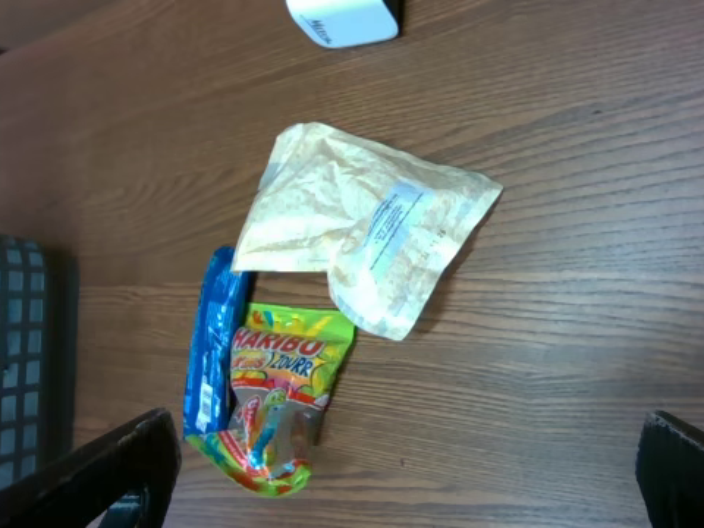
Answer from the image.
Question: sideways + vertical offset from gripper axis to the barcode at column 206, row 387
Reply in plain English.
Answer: The in-plane displacement from the gripper axis to the barcode at column 206, row 387 amounts to 7.7 in left and 9.1 in down.

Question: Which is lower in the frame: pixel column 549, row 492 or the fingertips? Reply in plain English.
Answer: Pixel column 549, row 492 is lower in the frame.

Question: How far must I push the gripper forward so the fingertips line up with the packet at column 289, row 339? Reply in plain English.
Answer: To be level with the packet at column 289, row 339, the gripper must still advance 11.1 in.

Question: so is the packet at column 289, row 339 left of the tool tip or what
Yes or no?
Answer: Yes.

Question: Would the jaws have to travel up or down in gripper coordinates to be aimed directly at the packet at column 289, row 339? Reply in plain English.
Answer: In the end effector's frame, the vertical direction toward the packet at column 289, row 339 is down.

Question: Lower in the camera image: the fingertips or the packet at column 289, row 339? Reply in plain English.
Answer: The fingertips are lower in the camera image.

